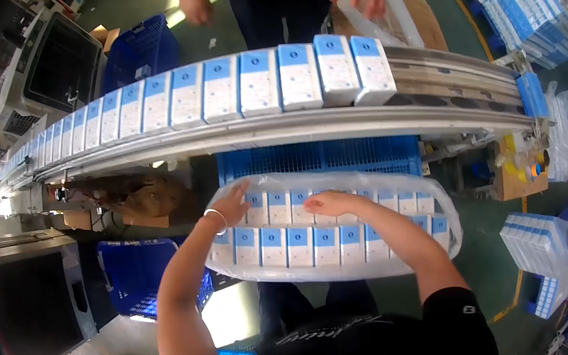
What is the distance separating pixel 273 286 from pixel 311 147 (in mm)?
526

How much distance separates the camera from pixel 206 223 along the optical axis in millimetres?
465

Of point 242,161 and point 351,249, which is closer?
point 351,249

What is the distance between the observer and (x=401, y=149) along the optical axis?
801 mm

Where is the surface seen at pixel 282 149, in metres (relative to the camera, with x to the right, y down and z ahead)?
(-0.006, -0.100, 0.824)

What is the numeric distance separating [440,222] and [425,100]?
1.110 feet

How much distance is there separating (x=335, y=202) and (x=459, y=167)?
1294 millimetres

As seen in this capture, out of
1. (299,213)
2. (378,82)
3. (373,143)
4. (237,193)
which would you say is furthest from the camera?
(373,143)

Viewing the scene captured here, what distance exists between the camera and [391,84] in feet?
1.146

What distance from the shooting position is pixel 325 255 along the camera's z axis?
53.7 cm

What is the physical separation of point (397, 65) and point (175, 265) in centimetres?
63.7

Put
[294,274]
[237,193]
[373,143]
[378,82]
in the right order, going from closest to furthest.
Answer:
[378,82] < [294,274] < [237,193] < [373,143]

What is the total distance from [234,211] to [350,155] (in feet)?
1.605

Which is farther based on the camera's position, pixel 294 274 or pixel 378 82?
pixel 294 274

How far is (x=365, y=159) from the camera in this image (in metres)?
0.813

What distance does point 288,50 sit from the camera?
364 millimetres

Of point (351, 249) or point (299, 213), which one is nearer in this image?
point (351, 249)

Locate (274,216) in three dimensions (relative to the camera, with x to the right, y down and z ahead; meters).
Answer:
(-0.027, 0.111, 0.637)

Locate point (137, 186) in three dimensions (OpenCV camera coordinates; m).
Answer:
(-0.585, 0.032, 0.763)

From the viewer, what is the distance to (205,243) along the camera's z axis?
1.447 feet

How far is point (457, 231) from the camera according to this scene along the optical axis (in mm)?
471

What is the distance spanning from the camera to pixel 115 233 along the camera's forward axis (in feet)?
4.388

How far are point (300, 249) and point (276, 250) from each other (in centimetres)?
6.0
